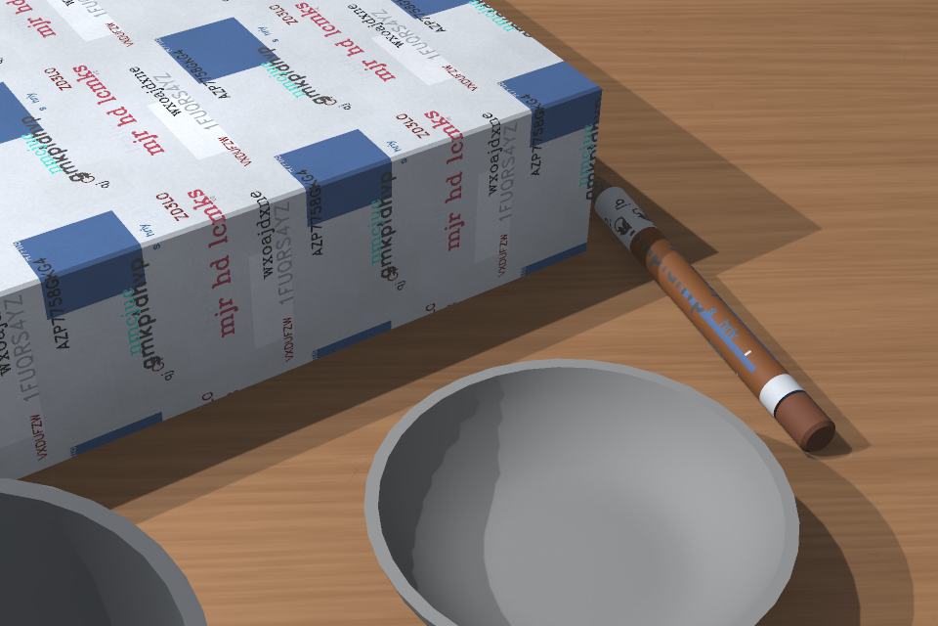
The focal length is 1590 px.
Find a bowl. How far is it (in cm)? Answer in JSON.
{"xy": [579, 503], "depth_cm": 36.8}
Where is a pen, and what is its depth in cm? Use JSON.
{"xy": [714, 319], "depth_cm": 41.3}
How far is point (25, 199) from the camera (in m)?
0.367
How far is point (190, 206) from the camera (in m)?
0.367
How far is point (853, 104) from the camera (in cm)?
51.6
